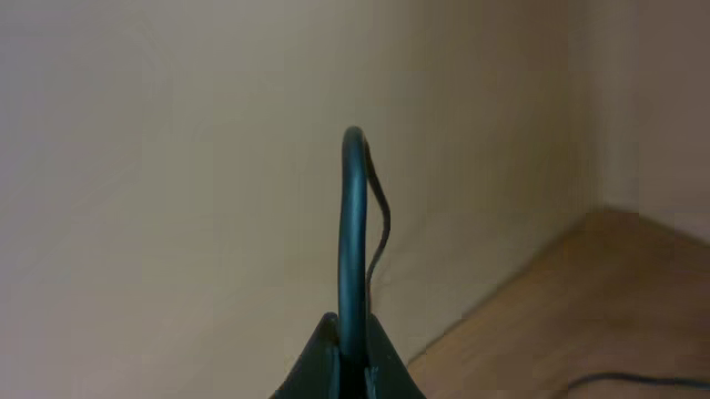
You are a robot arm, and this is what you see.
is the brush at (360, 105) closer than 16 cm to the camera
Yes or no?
Not in this picture.
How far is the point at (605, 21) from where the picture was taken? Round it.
39 cm.
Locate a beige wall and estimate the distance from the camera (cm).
(166, 166), 28 cm
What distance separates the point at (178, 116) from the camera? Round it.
26 cm.
